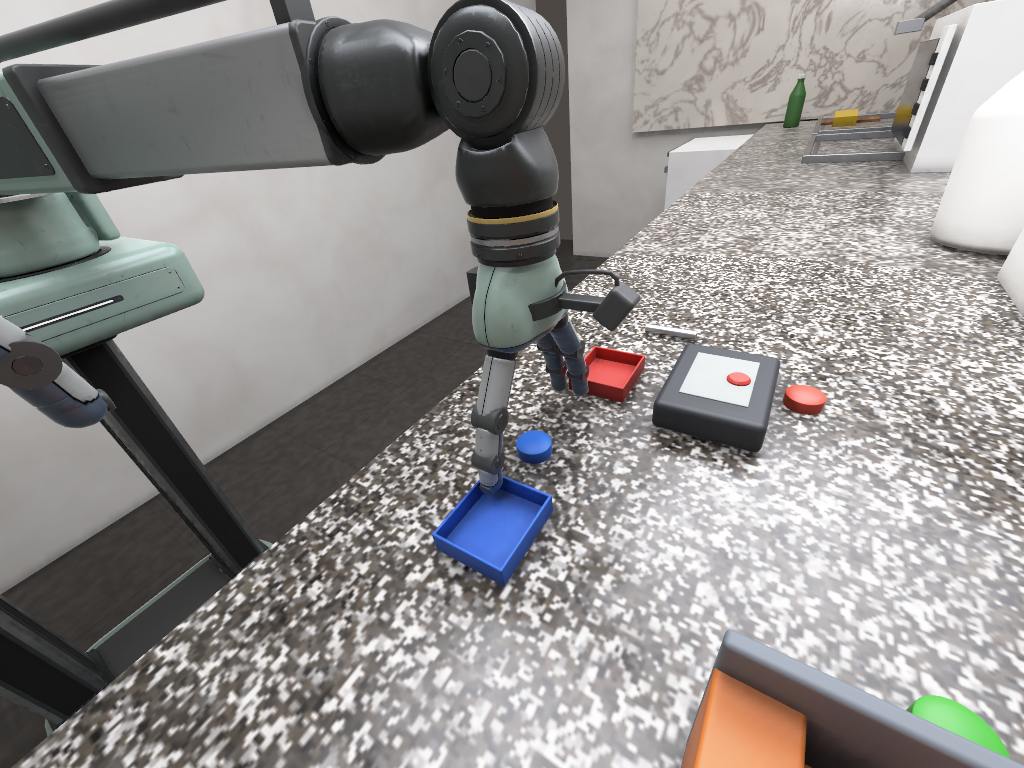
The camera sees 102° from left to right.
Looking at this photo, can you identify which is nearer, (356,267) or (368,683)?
(368,683)

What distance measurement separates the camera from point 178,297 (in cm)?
58.6

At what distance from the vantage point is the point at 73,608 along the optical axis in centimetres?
131.8

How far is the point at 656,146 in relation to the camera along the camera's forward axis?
289.8 centimetres

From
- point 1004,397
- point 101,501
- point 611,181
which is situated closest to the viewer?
point 1004,397

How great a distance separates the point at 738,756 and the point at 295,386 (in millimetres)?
2302

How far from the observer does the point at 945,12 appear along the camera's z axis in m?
1.942

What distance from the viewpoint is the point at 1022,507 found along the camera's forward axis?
0.926 feet

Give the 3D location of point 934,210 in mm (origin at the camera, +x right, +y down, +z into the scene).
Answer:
(821, -337, 812)

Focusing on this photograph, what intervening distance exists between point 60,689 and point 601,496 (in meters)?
1.142

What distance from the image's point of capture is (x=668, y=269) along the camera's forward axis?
70.9cm

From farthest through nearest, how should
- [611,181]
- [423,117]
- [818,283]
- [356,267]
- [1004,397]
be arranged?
[611,181], [356,267], [818,283], [1004,397], [423,117]

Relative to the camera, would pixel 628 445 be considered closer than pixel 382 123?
No

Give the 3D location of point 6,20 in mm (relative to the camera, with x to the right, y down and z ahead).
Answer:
(-1392, -1001, 1151)

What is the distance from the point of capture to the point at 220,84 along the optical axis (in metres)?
0.258

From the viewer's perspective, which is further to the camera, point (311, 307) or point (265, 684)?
point (311, 307)

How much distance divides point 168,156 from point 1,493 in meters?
1.805

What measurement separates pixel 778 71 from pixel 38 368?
325.6cm

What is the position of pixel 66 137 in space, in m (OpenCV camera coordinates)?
(-0.356, -0.197, 0.334)

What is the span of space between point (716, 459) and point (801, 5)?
3029 mm

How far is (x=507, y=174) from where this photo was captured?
0.746 feet

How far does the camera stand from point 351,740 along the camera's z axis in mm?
216

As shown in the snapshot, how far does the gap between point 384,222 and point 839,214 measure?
210.9 centimetres
